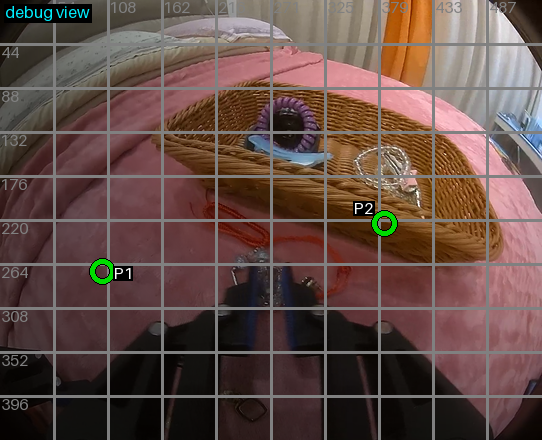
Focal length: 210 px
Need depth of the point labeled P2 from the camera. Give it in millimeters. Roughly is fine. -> The distance from the camera to the point labeled P2 comes out to 98mm.
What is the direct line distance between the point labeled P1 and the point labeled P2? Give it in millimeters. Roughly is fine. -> The point labeled P1 and the point labeled P2 are 196mm apart.
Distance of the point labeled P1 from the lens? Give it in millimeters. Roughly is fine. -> The depth of the point labeled P1 is 120mm.
